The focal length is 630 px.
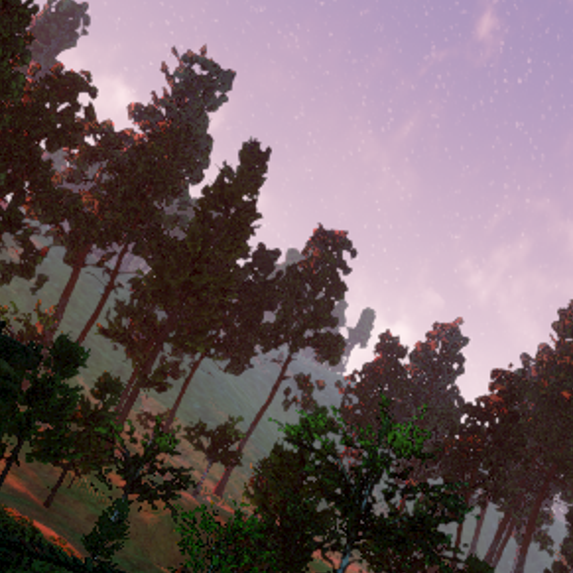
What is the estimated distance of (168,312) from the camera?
61.0m

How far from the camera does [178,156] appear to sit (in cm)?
6129

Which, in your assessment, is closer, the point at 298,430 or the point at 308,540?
the point at 308,540

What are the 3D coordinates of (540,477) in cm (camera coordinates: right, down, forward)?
(2784, 2074, 6759)

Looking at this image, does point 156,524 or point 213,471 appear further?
point 213,471

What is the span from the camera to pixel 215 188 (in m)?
61.9

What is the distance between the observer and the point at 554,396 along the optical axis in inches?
2507

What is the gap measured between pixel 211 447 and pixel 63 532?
68.2ft

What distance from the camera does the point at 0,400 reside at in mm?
20194

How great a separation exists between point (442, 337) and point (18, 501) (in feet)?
174

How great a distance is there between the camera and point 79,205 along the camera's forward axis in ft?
177

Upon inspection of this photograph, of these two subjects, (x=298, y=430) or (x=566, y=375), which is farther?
(x=566, y=375)

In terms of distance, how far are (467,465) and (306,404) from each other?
17059 millimetres

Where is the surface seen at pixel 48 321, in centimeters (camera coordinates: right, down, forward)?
(-1938, 284, 5314)

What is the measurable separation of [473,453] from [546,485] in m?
12.7

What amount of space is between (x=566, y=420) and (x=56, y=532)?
50.4 metres

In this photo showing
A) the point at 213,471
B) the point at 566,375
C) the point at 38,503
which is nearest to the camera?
the point at 38,503

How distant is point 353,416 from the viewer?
70.4 m

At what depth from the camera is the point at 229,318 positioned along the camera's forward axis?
6270 centimetres

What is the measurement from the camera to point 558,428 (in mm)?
64763

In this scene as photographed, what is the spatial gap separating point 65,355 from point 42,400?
318 centimetres

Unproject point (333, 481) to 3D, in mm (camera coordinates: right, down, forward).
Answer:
(2757, 10873, 35457)

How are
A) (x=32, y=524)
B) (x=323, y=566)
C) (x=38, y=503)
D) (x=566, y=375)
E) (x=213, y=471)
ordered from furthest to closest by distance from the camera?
1. (x=213, y=471)
2. (x=566, y=375)
3. (x=323, y=566)
4. (x=38, y=503)
5. (x=32, y=524)
